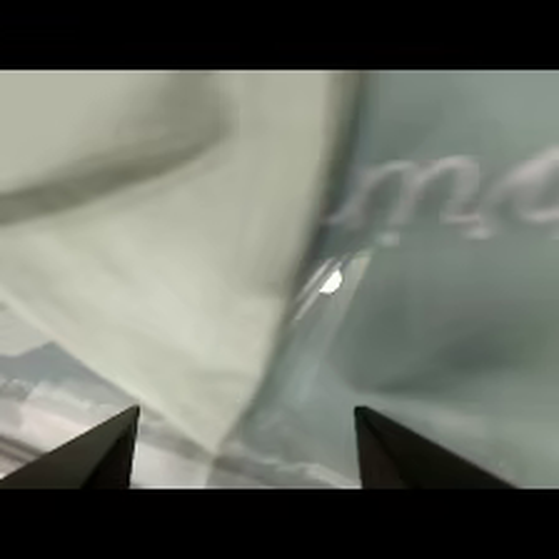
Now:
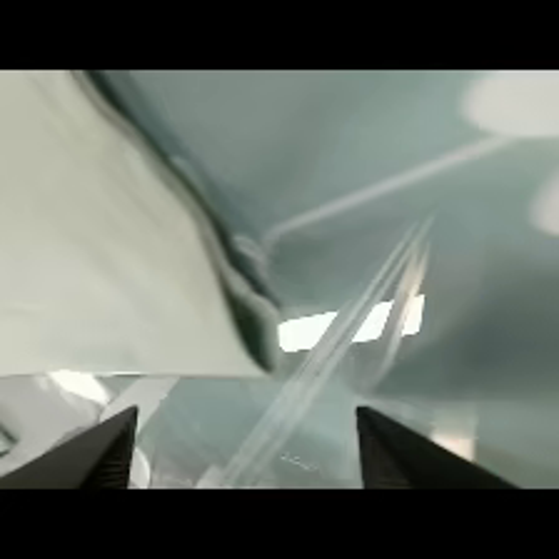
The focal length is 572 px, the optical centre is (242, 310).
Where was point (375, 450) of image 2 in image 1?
on the gripper
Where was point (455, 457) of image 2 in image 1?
on the gripper
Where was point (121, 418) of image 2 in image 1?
on the gripper
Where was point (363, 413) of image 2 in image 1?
on the gripper
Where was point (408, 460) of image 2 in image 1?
on the gripper
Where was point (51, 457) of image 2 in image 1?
on the gripper
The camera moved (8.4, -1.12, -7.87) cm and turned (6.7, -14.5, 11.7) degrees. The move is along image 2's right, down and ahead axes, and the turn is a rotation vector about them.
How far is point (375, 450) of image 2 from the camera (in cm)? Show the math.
Match in image 1: it moves with the camera, so can't triangulate
Depth by eye: about 17.5 cm
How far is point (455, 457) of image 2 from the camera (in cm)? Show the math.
Match in image 1: it moves with the camera, so can't triangulate
Depth by eye: about 14.9 cm
